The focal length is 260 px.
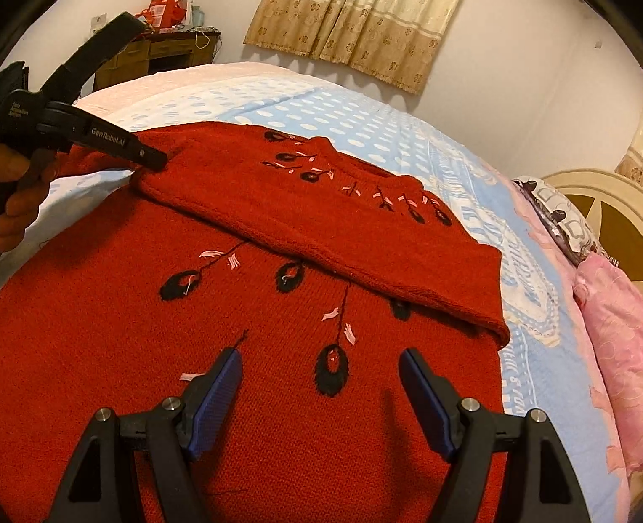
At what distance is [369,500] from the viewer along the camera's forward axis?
0.07 metres

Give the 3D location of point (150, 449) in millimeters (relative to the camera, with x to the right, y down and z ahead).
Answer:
(-46, 49, 44)

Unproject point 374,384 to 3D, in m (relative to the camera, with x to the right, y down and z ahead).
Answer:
(0.028, 0.064, 0.122)

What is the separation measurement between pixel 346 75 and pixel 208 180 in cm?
205.6

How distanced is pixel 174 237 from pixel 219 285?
54 millimetres

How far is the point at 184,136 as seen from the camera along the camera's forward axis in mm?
253

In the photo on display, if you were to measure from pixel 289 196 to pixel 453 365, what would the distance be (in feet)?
0.62

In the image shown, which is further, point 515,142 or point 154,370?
point 515,142

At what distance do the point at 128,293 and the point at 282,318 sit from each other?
0.294 ft

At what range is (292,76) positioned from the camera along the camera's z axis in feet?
2.84

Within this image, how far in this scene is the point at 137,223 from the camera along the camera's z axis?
15.2 centimetres

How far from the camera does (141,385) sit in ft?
0.27

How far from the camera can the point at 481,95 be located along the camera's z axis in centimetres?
140.9

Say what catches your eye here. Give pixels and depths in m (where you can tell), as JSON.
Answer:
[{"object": "pink pillow", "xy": [611, 350]}, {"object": "sweater", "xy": [274, 329], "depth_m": 0.130}]

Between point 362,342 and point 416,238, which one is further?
point 416,238

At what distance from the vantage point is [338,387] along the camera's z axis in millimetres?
116

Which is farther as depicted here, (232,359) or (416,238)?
(416,238)

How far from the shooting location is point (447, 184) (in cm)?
44.9
